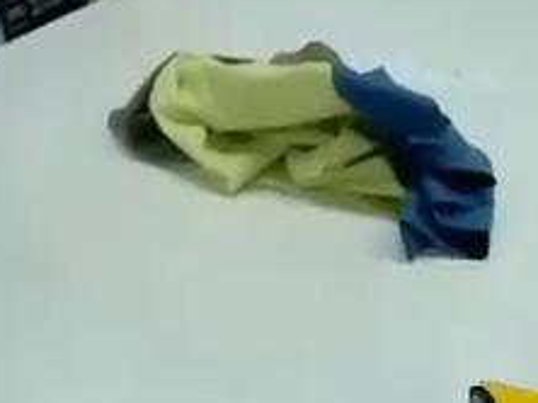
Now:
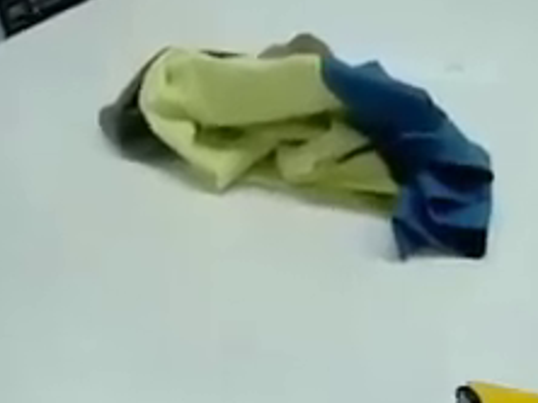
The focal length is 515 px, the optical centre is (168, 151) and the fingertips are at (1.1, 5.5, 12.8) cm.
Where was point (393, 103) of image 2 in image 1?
[401, 109]
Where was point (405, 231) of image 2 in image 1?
[413, 233]
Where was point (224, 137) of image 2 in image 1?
[233, 141]
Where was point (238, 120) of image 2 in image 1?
[251, 125]
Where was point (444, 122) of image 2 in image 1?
[448, 128]
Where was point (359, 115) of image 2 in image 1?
[369, 121]
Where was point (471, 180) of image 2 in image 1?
[473, 184]
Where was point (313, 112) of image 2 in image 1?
[324, 118]
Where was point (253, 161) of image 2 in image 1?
[264, 165]
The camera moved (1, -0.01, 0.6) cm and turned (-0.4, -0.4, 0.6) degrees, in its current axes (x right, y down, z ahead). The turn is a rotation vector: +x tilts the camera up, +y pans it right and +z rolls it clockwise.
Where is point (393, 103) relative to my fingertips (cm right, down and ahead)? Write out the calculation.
In image 1: (401, 109)
Lens distortion: too large to triangulate
Depth by eye: about 26.6 cm
Right of the camera: about 12.5 cm
Down from the camera: about -2.7 cm
Offset = (right, down, depth) - fingertips = (12.5, -2.7, 26.6) - (1.1, 5.5, 12.8) = (11.4, -8.2, 13.8) cm
Would the fingertips close on that exact spot? no
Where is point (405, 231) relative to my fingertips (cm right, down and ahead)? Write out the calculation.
In image 1: (413, 233)
Lens distortion: too large to triangulate
Depth by eye: about 24.8 cm
Right of the camera: about 12.4 cm
Down from the camera: about 4.2 cm
Offset = (right, down, depth) - fingertips = (12.4, 4.2, 24.8) - (1.1, 5.5, 12.8) = (11.3, -1.3, 12.0) cm
Would the fingertips close on that exact spot? no
